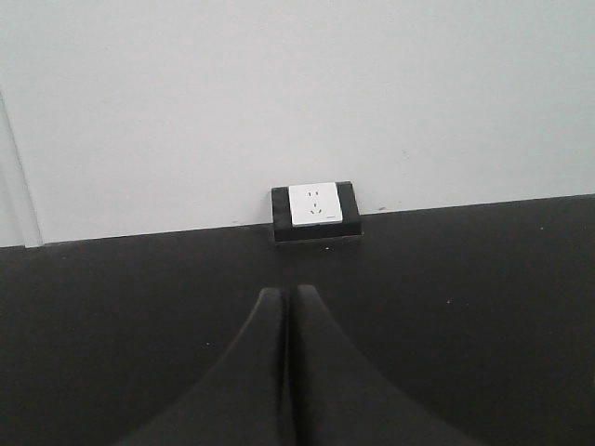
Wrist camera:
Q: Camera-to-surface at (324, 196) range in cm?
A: 79.1cm
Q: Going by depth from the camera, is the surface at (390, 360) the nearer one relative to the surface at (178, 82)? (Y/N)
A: Y
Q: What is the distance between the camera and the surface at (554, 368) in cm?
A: 43.8cm
